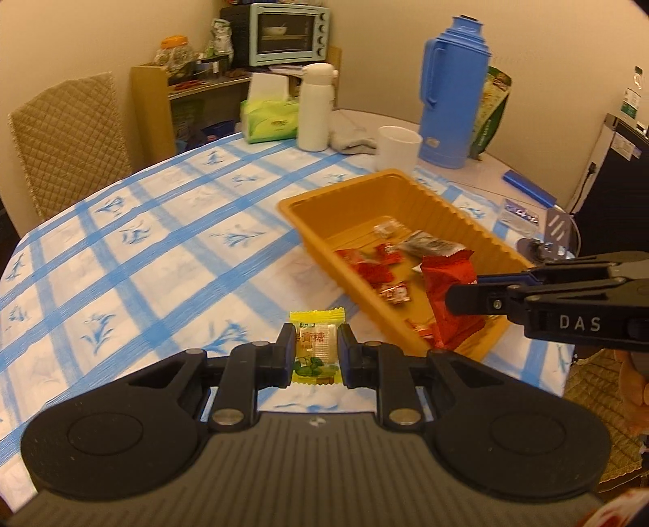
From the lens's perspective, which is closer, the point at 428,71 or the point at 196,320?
the point at 196,320

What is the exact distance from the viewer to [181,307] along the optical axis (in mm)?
314

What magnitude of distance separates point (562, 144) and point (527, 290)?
113.7cm

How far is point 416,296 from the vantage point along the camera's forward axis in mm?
349

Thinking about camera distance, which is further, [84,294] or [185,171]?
[185,171]

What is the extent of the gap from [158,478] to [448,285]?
18.0 centimetres

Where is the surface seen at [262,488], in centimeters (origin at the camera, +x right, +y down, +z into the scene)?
(-0.9, 4.0, 4.0)

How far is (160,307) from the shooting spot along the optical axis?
0.31 m

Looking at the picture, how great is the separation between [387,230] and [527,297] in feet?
1.02

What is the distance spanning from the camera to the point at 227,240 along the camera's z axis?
0.40 metres

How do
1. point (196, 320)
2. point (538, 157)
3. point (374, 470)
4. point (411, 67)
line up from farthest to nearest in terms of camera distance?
point (411, 67) > point (538, 157) > point (196, 320) > point (374, 470)

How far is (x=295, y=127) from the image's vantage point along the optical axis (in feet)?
2.09

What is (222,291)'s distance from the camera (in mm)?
336

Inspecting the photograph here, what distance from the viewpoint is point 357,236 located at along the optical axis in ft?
1.38

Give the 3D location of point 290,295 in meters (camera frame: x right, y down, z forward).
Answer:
(-0.029, 0.044, 0.339)

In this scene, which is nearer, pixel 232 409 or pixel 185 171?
pixel 232 409

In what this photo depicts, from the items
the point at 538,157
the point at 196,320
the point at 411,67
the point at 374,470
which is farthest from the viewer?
the point at 411,67

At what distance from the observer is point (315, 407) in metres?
0.25

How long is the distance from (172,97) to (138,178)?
20.08 inches

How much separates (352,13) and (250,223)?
51.33 inches

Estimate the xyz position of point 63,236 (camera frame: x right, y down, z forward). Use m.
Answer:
(-0.428, -0.033, 0.378)

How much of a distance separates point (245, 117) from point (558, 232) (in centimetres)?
65.3

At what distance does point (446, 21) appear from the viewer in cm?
84.7
